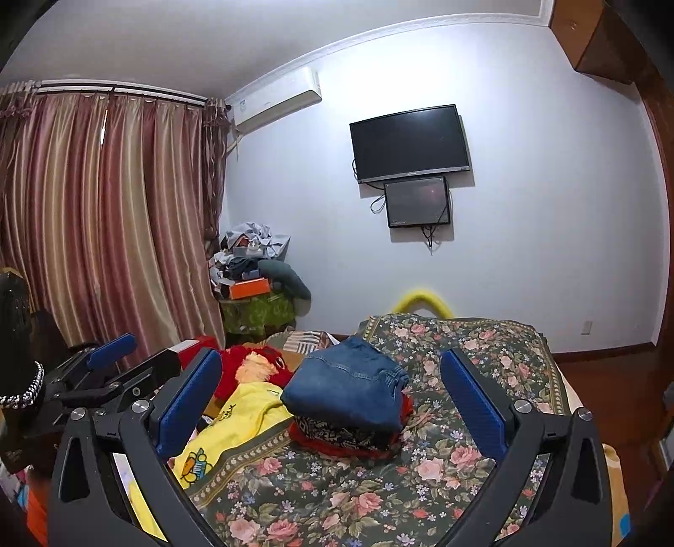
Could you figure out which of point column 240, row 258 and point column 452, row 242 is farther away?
point column 240, row 258
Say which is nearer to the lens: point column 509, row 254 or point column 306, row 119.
point column 509, row 254
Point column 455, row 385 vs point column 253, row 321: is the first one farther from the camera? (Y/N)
N
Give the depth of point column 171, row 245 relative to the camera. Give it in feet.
approximately 5.6 ft
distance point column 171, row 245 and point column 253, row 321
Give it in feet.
approximately 2.9 ft
